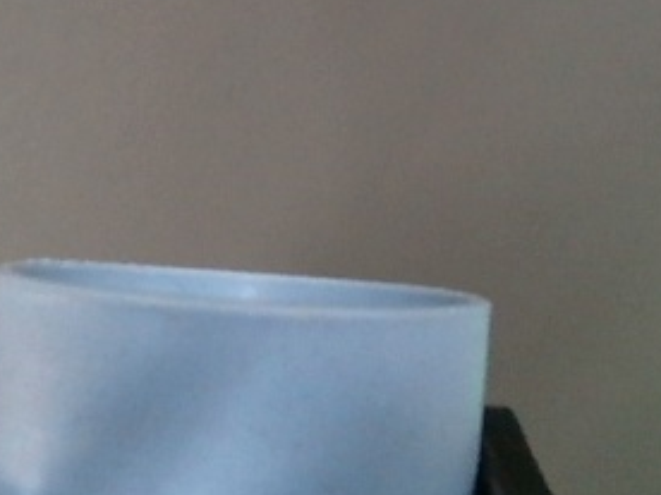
The surface at (49, 192) closer than the cup near (235, 469)?
Answer: No.
From the camera, how far is the surface at (573, 168)?
Answer: Roughly 539 millimeters.
Tell me the distance from the viewpoint to the surface at (180, 60).
Answer: Roughly 502 millimeters.
Could you estimate how far the surface at (372, 422) is from the camera?
Answer: Roughly 115 millimeters.
What's the distance between the surface at (180, 60) and the cup near (235, 469)?
Answer: Roughly 419 millimeters.
How much more remote from the camera is the surface at (633, 295) than the surface at (216, 379)?
Answer: Roughly 469 millimeters.
In this picture, how far from the camera is the surface at (61, 218)?
Answer: Roughly 540 millimeters.
What is the true 3D distance from the surface at (216, 379) to the surface at (372, 422)?
Answer: Roughly 20 millimeters.
